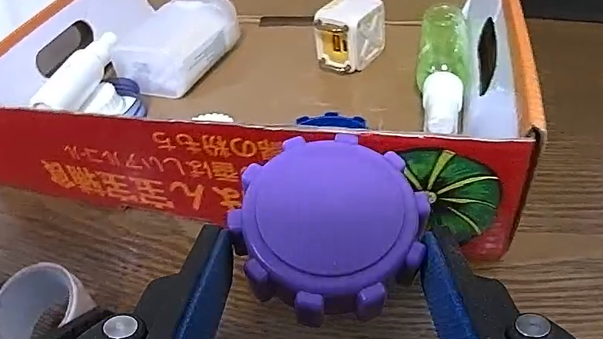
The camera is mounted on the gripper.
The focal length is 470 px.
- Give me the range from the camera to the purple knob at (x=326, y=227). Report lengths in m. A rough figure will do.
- 0.11 m
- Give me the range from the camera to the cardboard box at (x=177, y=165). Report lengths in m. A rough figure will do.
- 0.19 m
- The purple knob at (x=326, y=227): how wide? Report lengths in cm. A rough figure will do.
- 5 cm
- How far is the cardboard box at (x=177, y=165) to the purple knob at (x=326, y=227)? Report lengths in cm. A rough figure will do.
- 10 cm
